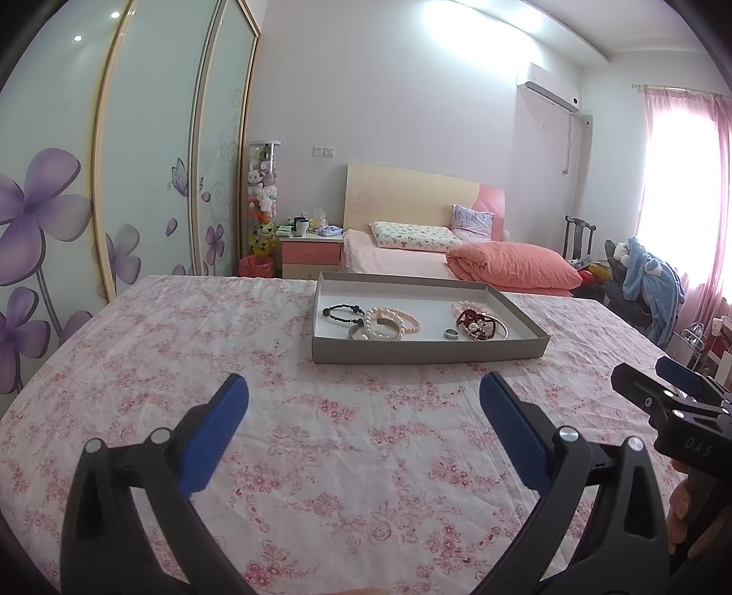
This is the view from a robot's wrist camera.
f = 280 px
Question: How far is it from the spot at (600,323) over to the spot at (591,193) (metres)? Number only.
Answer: 2.882

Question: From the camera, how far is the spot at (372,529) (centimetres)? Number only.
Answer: 14.3

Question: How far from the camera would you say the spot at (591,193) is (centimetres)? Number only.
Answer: 219.2

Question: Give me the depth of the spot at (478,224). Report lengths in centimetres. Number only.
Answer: 224.6

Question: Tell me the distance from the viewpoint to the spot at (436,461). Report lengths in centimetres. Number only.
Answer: 20.0

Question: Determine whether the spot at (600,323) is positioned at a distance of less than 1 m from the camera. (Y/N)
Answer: Y

